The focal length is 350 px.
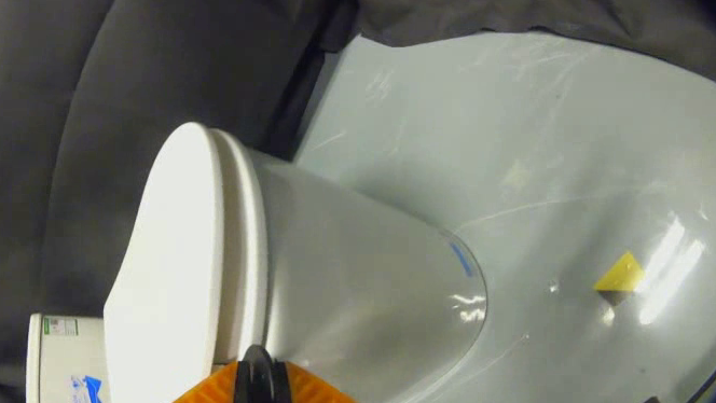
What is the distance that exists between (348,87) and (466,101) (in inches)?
11.86

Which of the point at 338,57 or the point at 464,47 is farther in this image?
the point at 338,57

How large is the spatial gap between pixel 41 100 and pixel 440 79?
77.4cm

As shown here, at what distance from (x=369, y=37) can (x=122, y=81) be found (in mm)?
569

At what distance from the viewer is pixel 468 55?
0.601 meters

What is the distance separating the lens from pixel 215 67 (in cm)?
63.6

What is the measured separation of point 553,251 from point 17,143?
978 mm

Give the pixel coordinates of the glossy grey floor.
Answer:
[566, 179]

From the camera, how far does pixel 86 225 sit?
652 millimetres

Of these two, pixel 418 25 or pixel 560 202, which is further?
pixel 418 25

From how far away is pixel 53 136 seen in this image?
0.500m

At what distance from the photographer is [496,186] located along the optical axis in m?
0.542

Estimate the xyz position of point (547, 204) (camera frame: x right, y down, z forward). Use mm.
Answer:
(292, -1, 482)

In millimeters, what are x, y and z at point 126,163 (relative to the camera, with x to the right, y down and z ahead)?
(-487, -105, 637)

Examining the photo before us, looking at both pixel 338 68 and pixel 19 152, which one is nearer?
pixel 19 152

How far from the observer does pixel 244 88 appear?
70.4 centimetres

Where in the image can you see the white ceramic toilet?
(361, 276)

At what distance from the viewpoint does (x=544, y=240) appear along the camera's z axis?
466 millimetres

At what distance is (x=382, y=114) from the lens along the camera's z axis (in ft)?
2.345
